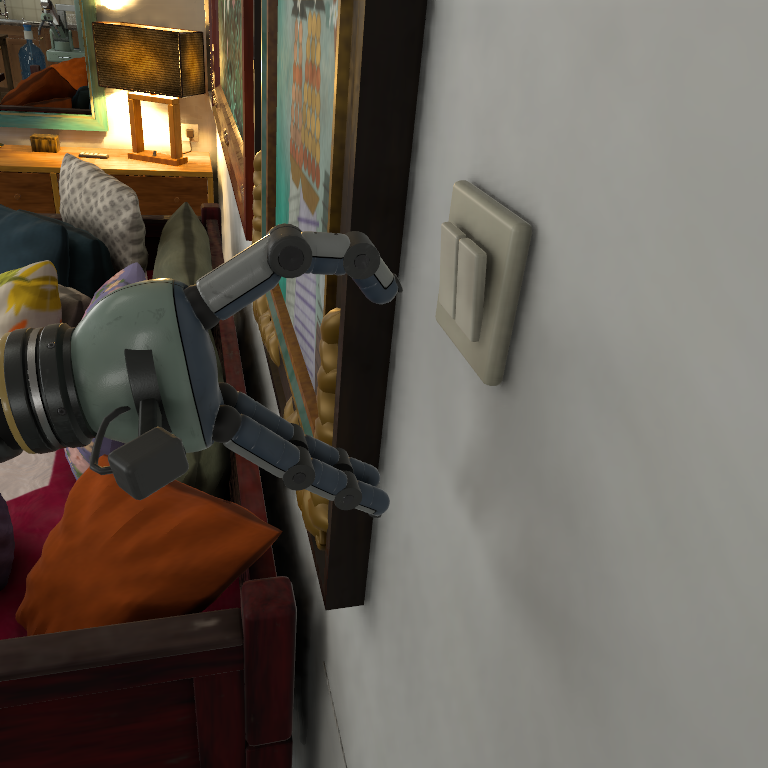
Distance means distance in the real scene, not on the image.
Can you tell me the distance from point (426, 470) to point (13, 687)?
708mm

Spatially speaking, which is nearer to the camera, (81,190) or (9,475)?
(9,475)

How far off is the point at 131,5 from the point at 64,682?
3.161 metres

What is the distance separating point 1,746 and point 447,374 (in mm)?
913

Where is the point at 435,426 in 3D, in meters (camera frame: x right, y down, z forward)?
(0.035, 0.029, 0.460)

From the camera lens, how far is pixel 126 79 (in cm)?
297.9

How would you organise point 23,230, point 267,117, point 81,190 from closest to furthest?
1. point 267,117
2. point 23,230
3. point 81,190

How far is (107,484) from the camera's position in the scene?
3.312 feet

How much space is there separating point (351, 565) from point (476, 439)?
12.46 inches

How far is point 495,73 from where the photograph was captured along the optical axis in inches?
13.56

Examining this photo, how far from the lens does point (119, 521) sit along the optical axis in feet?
3.210

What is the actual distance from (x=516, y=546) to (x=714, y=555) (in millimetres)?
144

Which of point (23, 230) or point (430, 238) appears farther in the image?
point (23, 230)

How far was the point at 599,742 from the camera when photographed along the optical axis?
0.928 ft

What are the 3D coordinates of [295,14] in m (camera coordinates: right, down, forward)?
(-0.106, -0.443, 0.811)

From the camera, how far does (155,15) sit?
314.6 cm

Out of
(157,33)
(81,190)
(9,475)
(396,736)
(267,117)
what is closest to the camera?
(396,736)

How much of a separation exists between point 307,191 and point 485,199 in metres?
0.488

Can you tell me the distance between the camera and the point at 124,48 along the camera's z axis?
2.918 meters

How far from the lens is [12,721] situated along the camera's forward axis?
0.917 meters

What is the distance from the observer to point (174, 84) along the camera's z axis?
9.622ft

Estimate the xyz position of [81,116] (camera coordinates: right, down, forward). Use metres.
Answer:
(-1.448, -1.280, 3.241)

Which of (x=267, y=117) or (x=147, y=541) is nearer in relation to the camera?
(x=147, y=541)
